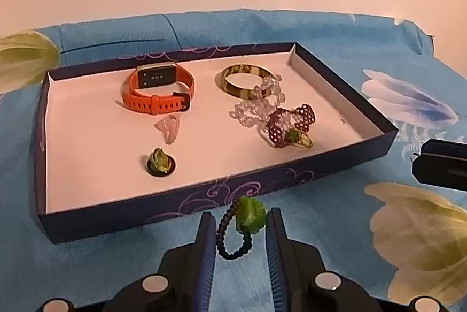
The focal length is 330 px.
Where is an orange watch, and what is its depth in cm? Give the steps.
Pixel: (160, 74)
Opposite edges: (122, 92), (194, 85)
Apparent span = √((194 - 122)² + (92 - 85)²) = 72 px
Actual span ≈ 7.3 cm
Depth = focal length · actual span / apparent span = 330 · 7.3 / 72 = 33.5 cm
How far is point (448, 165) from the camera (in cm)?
15.8
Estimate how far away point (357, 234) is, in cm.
22.2
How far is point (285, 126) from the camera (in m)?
0.302
